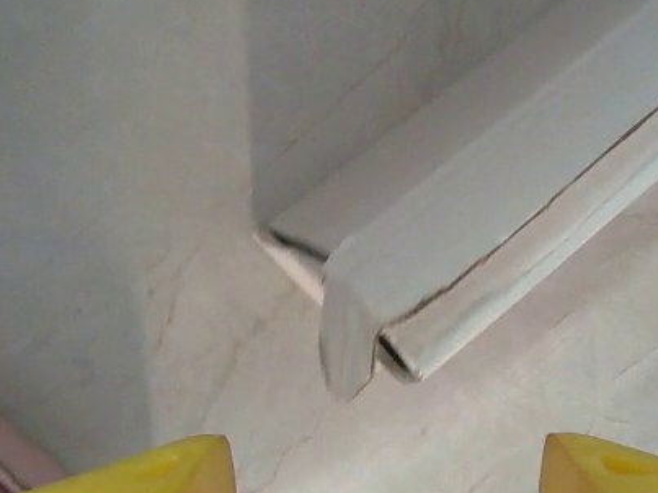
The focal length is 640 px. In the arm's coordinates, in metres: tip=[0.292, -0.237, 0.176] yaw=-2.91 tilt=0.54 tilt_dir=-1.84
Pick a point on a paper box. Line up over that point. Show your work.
Paper box: at (523, 183)
Going straight down, the gripper lands at: (269, 325)
Error right in the image ≈ 0.032 m
Error up in the image ≈ 0.043 m
Image right, in the arm's axes = (cos(yaw), sin(yaw)) = (cos(-2.91), sin(-2.91)) = (-0.973, -0.230)
Image up, in the arm's axes = (-sin(yaw), cos(yaw)) = (0.230, -0.973)
Move = error right * image right + error up * image up = 0.032 * (-0.973, -0.230) + 0.043 * (0.230, -0.973) = (-0.021, -0.049) m
New position = tip + move = (0.292, -0.237) + (-0.021, -0.049) = (0.271, -0.286) m
Length of the move = sqrt((-0.021)^2 + (-0.049)^2) = 0.053 m
Lined up before moving (within 0.02 m)? 0.053 >= 0.02, so no
